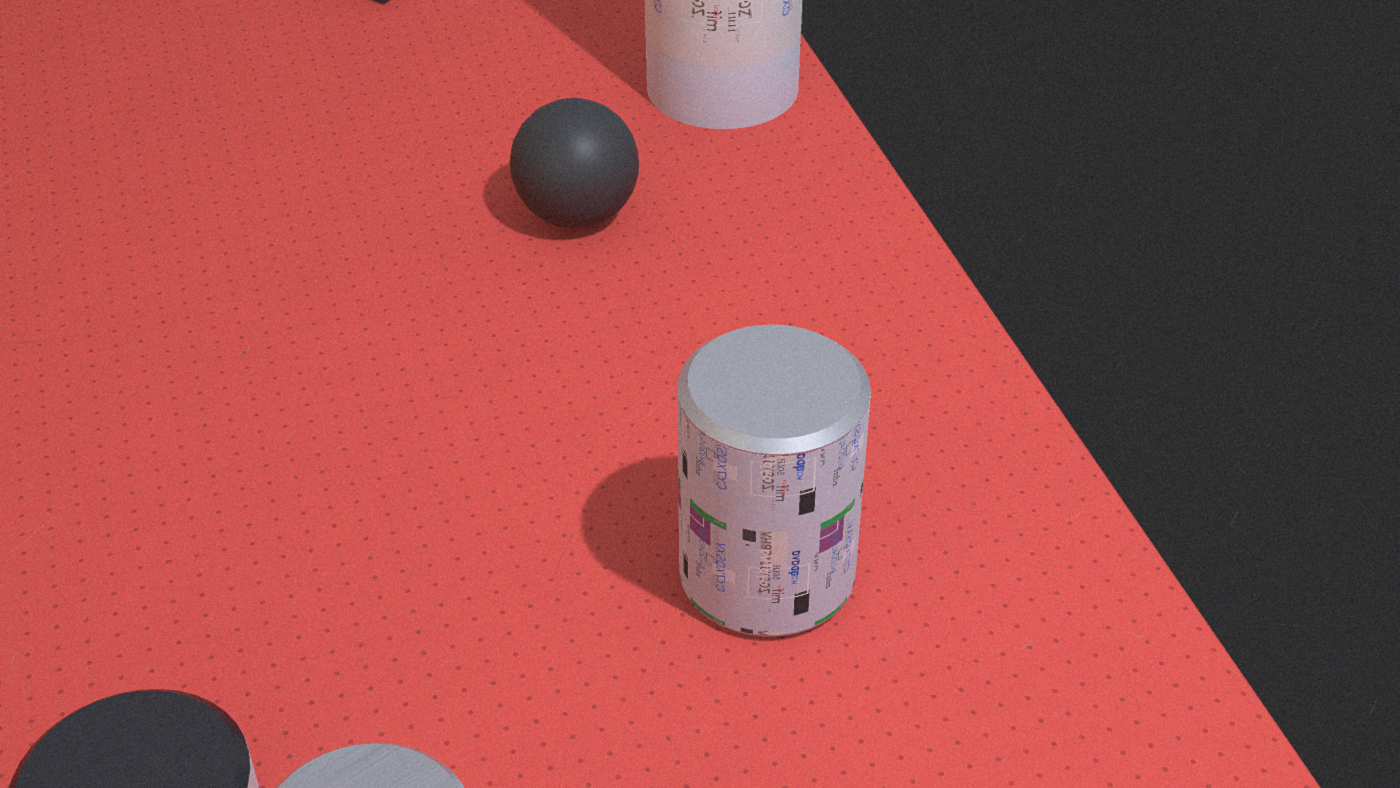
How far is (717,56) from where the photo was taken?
0.982m

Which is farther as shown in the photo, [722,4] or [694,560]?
[722,4]

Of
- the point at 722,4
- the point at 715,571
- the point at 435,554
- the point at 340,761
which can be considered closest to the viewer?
the point at 340,761

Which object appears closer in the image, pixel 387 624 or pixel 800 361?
pixel 800 361

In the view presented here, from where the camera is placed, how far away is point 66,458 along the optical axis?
0.813 meters

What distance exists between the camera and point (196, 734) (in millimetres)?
654

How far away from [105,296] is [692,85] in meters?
0.332

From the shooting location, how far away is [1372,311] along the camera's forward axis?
2.390 meters

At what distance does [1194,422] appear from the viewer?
222.7cm

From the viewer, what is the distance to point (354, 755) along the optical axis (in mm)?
504

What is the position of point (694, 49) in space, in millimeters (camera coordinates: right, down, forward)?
(-3, -188, 982)

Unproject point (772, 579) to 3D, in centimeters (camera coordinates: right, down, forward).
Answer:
(2.8, 7.3, 70.7)

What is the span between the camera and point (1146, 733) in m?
0.698

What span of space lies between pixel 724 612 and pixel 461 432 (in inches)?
6.71

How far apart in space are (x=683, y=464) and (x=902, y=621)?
0.391ft

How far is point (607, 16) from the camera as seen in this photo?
3.629ft

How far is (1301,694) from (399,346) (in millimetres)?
1344

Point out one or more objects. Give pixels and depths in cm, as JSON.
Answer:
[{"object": "can", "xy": [770, 477], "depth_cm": 66.9}]
